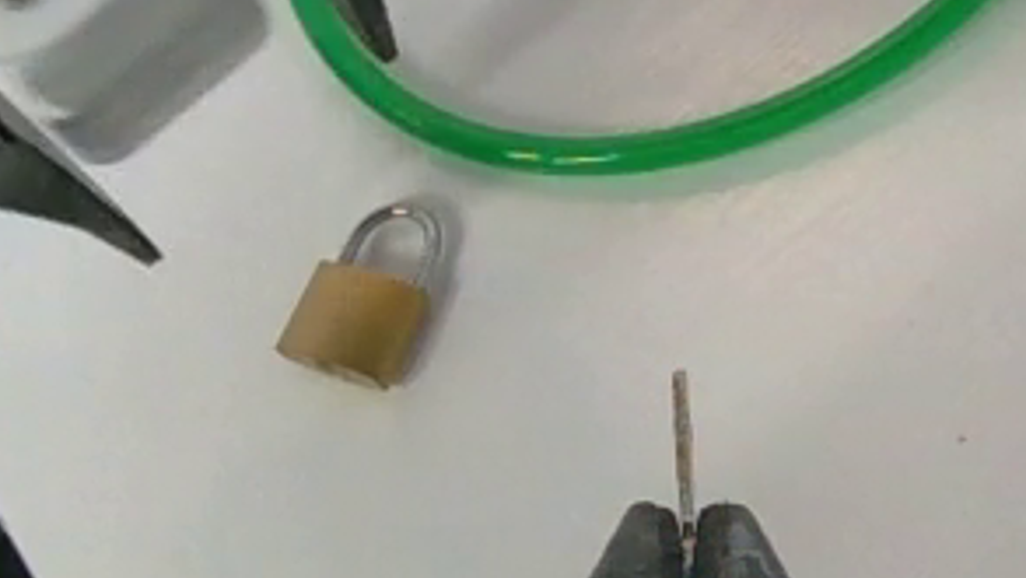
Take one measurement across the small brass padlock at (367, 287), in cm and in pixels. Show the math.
Real size ≈ 3.6 cm
Opposite edges: (320, 264), (427, 317)
Apparent size = √((427 - 320)² + (317 - 264)²) = 119 px
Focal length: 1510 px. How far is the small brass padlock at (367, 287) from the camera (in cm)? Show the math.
Distance = focal length · real size / apparent size = 1510 · 3.6 / 119 = 45.7 cm
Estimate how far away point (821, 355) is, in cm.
41.3
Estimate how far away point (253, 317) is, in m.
0.460
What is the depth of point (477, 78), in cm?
47.6
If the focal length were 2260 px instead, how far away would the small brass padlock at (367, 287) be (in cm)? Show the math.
Distance = focal length · real size / apparent size = 2260 · 3.6 / 119 = 68.4 cm
